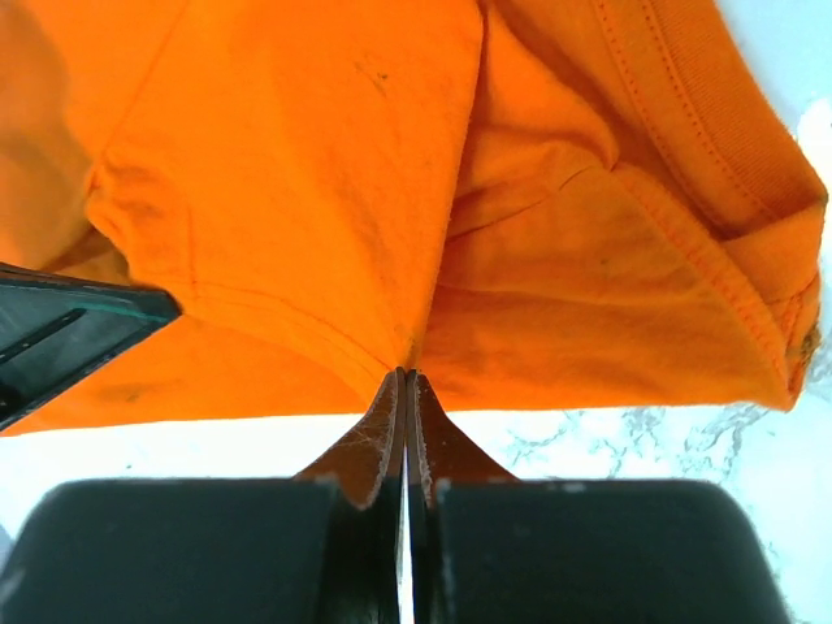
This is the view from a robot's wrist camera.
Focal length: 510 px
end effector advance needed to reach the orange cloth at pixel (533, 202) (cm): 3.3
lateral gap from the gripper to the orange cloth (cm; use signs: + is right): 3.5
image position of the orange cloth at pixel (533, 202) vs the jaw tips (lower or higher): higher
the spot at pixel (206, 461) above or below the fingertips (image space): below
